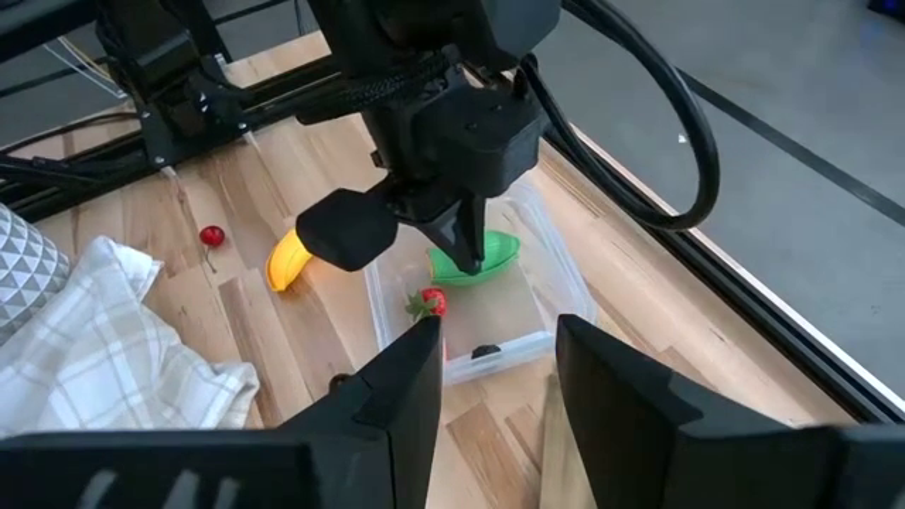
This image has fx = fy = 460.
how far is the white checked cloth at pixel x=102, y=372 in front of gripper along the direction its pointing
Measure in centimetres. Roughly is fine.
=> 20 centimetres.
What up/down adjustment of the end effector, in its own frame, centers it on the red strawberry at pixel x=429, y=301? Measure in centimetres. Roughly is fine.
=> Down by 13 centimetres.
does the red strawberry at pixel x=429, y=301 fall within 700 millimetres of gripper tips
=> Yes
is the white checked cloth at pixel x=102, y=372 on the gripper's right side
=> No
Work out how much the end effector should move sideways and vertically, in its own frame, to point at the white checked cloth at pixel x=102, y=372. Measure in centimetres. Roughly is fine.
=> Left by 29 centimetres and down by 16 centimetres.
